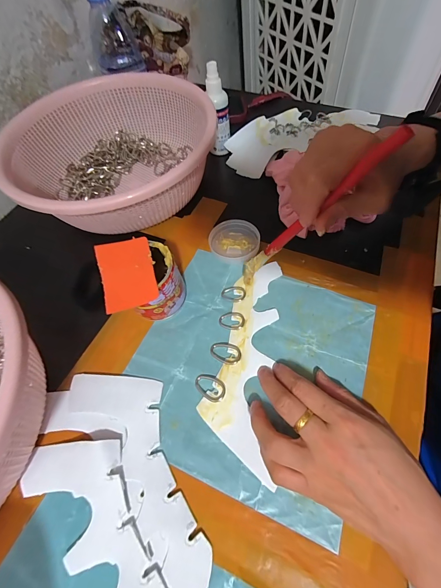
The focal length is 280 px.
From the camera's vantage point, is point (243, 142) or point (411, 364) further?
point (243, 142)

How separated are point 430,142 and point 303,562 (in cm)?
37.4

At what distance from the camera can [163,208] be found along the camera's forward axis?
35.6cm

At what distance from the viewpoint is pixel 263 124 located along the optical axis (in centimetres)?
45.5

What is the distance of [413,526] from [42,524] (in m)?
0.293

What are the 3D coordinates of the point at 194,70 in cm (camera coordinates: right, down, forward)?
(-7.2, -62.8, 73.5)

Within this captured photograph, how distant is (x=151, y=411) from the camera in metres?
0.297

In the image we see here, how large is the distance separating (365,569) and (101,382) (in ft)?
0.897

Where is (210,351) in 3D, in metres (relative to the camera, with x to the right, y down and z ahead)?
(-0.008, 0.059, 0.316)

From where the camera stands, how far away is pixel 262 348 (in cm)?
31.1

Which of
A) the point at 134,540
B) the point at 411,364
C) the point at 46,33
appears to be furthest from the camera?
the point at 46,33

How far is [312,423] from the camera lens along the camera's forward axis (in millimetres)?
236

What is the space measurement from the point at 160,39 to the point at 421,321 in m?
0.635

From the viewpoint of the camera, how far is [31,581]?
259 mm

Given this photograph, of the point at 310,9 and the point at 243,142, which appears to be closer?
the point at 243,142

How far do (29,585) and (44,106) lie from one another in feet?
1.752

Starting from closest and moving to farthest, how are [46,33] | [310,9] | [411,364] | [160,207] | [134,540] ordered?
[134,540]
[411,364]
[160,207]
[46,33]
[310,9]

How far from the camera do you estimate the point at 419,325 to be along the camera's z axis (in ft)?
0.983

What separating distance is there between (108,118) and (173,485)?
52.6 cm

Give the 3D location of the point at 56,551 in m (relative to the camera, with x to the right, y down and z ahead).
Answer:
(-0.130, 0.205, 0.266)

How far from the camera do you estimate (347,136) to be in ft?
0.646

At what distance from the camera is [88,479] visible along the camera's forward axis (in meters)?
0.277

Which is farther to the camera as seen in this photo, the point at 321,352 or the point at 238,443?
the point at 321,352
